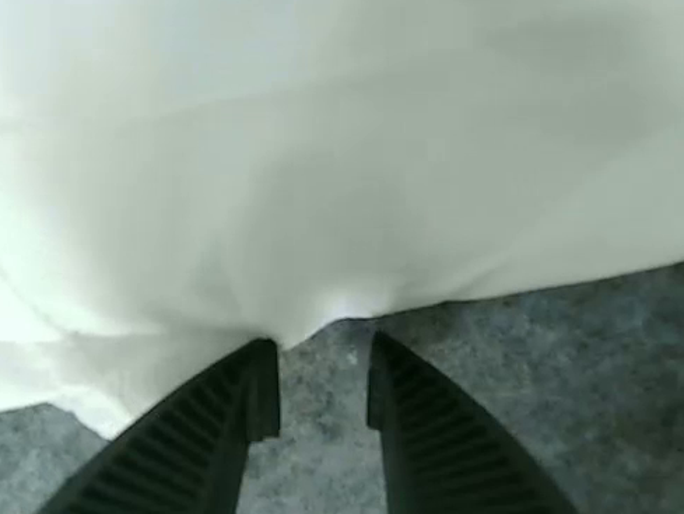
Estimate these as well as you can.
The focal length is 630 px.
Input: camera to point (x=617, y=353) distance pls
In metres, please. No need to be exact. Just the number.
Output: 0.14
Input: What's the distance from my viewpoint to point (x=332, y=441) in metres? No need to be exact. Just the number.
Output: 0.15
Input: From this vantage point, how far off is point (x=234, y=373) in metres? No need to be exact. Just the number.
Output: 0.12
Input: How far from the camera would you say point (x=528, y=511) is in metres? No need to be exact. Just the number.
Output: 0.09
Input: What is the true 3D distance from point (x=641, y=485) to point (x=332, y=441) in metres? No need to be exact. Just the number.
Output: 0.07
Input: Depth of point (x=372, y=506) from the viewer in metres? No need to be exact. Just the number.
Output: 0.16
